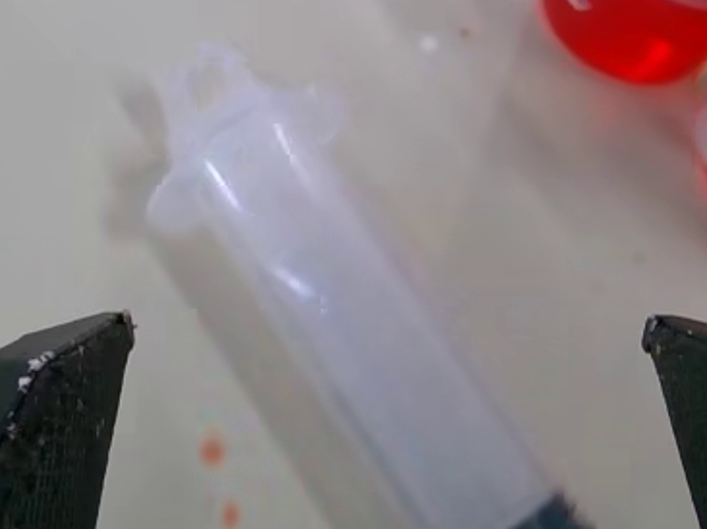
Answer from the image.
[request] What's the camera depth reading for point (128, 338), in cm? Spell it out.
[reply] Ten centimetres.
[request] Estimate the camera's range to point (369, 373). (in cm) Spell it out.
[reply] Sixteen centimetres.
[request] From the camera, how far is point (70, 400), in cm? Spell it out.
[reply] Eight centimetres.
[request] Less than 9 centimetres from the camera: is that where point (456, 234) is?
[reply] No.
